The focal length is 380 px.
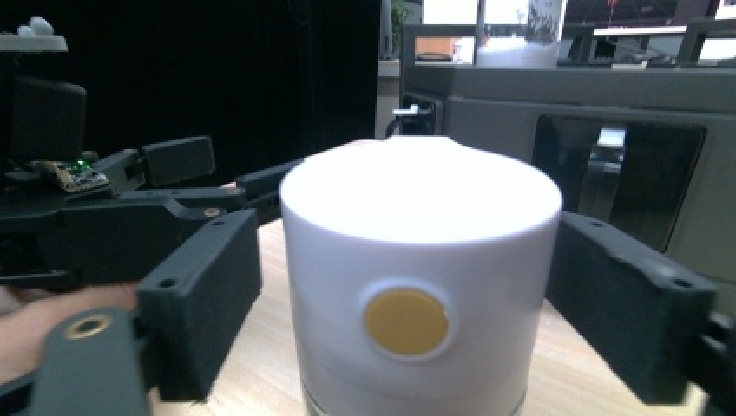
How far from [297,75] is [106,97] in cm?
73.3

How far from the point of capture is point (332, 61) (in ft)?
4.97

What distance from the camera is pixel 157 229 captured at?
0.17 m

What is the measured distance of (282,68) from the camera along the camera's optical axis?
4.788 feet

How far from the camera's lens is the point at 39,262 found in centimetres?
16.6

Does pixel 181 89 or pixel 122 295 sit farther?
pixel 181 89

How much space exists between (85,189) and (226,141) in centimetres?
120.1

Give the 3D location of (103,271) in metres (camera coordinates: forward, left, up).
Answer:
(0.169, 0.119, -0.028)

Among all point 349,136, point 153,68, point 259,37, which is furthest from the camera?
point 349,136

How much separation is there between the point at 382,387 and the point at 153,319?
0.155 ft

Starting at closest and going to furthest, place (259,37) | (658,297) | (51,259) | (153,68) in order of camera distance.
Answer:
(658,297) → (51,259) → (153,68) → (259,37)

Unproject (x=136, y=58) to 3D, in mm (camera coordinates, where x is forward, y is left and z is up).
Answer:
(1001, 615, 401)

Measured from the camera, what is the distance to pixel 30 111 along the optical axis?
163 millimetres

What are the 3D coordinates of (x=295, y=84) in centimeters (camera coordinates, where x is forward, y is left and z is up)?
(153.4, 28.9, 50.5)

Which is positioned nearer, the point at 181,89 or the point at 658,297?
the point at 658,297

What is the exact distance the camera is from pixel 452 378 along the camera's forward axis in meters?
0.08

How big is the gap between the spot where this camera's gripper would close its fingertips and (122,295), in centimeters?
13.7

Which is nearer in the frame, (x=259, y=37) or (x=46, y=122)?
(x=46, y=122)

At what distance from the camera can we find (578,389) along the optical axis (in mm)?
200

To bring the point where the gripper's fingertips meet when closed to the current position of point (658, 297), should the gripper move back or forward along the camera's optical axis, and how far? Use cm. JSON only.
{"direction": "back", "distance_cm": 4.0}

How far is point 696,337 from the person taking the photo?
0.235 feet

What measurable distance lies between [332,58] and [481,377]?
1563 mm

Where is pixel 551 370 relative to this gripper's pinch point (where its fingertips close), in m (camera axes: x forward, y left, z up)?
(0.101, -0.096, -0.086)

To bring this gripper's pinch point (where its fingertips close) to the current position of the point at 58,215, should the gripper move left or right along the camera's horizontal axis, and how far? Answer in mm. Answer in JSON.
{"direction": "left", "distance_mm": 141}

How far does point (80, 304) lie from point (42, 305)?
0.01 metres

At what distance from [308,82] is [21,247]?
4.597ft

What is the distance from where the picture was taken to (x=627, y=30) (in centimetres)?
150.3
